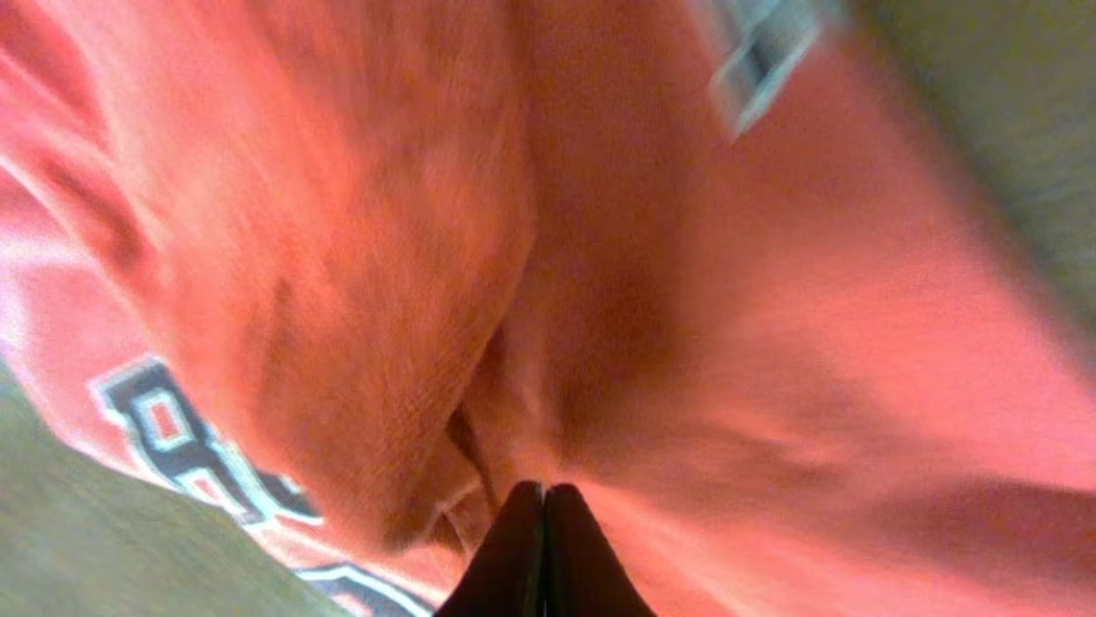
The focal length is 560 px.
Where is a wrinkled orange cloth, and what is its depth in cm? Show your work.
Location: (476, 283)
Edges: (129, 307), (1054, 307)
Size in the image = 1054 - 129 = 925 px
Actual size ≈ 17.2 cm
Distance from the camera = focal length · actual size / size in the image = 560 · 17.2 / 925 = 10.4 cm
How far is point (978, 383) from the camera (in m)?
0.098
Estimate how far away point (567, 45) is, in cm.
9.6
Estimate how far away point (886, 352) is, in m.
0.099
